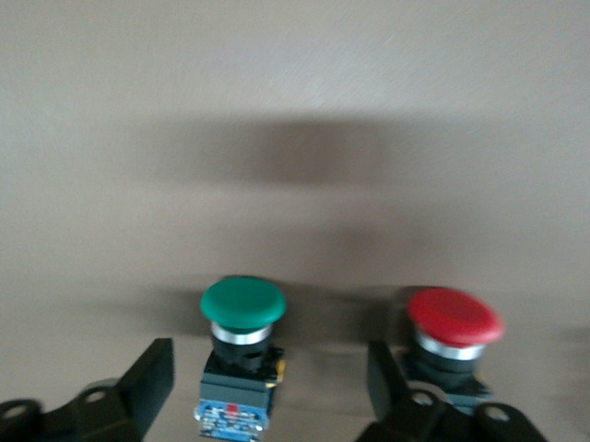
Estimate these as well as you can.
Relative to where the hand is now, is the red-capped button seen at (454, 336) left or right?
[1] right [2] left

[1]

Check the wrist cam and decide if the hand goes up or down to aim at the red-capped button seen at (454, 336).
[1] up [2] down

[1]

